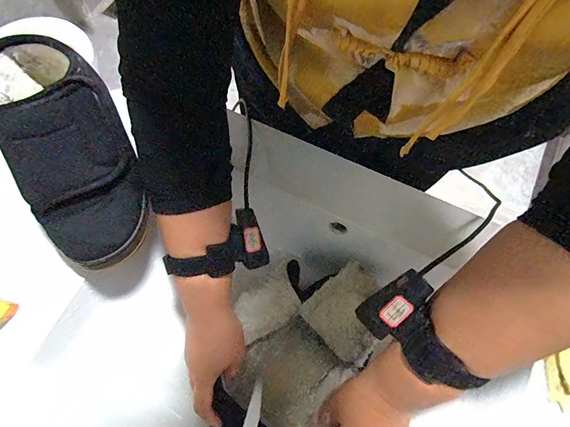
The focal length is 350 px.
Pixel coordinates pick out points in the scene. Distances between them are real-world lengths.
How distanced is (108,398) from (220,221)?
0.827 ft

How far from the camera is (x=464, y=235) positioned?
43.0 cm

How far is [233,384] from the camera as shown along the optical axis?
17.06 inches

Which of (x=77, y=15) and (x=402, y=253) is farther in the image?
(x=77, y=15)

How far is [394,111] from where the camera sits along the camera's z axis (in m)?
0.27

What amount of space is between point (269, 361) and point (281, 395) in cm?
4.1

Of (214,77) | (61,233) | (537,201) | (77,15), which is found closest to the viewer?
(537,201)

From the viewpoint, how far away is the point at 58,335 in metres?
0.37

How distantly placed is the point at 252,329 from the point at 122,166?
0.25m

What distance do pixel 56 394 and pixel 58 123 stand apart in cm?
28.8

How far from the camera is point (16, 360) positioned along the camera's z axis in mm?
346

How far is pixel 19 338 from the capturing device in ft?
1.15

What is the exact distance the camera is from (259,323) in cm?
44.1

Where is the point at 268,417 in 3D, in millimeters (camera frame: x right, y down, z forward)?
(-20, 245, 424)

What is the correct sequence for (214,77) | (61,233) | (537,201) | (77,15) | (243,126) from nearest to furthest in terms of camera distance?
(537,201), (61,233), (214,77), (243,126), (77,15)

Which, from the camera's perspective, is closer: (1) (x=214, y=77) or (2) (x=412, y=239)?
(1) (x=214, y=77)

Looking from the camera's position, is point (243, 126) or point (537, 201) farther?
point (243, 126)

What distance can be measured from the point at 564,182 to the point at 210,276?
0.31m

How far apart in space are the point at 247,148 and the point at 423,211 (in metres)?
0.22

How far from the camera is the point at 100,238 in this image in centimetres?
34.8

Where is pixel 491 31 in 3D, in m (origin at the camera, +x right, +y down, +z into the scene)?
(0.101, -0.090, 0.186)

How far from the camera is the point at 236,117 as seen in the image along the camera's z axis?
41.5 centimetres

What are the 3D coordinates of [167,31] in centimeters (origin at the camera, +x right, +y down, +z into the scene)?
(-11.0, -16.9, 31.9)
